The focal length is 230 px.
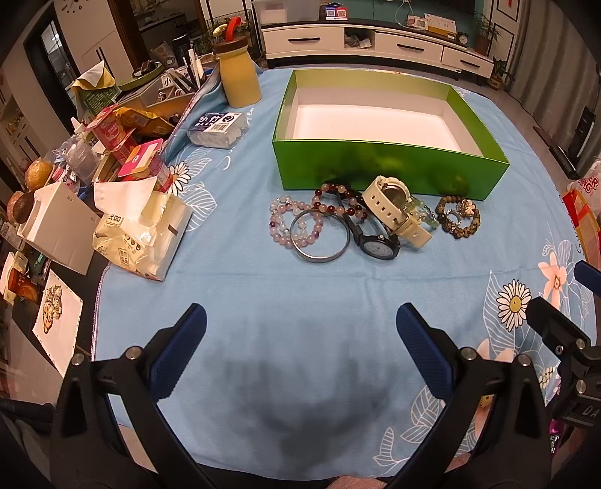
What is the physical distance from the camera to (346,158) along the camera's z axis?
21.7cm

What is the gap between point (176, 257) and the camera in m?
0.24

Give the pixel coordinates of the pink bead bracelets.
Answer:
[297,222]

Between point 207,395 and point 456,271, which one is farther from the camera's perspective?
point 456,271

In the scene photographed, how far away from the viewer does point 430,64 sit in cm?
127.4

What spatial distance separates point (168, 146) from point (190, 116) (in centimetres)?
6.3

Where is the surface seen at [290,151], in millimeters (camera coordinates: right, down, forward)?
(-10, -85, 216)

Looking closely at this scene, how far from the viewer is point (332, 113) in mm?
340

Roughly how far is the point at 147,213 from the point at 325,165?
193mm

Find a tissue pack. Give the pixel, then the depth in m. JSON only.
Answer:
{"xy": [143, 237], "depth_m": 0.198}

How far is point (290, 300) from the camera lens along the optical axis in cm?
20.6

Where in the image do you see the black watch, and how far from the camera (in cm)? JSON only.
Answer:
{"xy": [378, 246], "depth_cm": 20.4}

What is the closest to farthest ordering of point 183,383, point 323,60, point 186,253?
point 183,383, point 186,253, point 323,60

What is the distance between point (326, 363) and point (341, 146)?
0.20 m

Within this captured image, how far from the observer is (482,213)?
231 mm

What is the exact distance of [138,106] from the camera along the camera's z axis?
333 millimetres

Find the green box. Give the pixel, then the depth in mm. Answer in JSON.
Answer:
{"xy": [391, 169], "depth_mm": 222}

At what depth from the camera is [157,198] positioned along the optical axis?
0.21 meters

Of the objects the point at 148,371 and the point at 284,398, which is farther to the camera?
the point at 284,398

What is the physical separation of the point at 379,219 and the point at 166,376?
19.1 cm

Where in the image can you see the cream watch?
(394,205)

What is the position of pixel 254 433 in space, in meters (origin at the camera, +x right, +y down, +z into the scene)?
(-0.040, 0.171, 0.147)
